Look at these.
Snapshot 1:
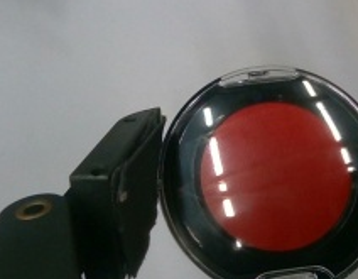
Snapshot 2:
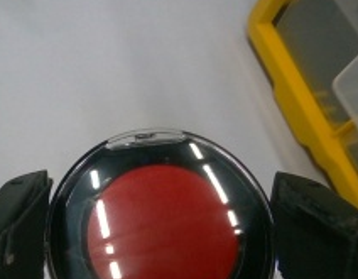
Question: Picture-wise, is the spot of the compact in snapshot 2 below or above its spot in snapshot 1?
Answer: below

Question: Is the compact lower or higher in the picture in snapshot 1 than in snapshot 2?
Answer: higher

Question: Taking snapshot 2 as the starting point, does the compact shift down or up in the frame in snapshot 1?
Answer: up

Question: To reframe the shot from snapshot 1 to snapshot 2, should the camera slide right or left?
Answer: right

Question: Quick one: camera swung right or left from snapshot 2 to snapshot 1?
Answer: left

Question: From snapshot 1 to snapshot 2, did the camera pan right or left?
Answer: right

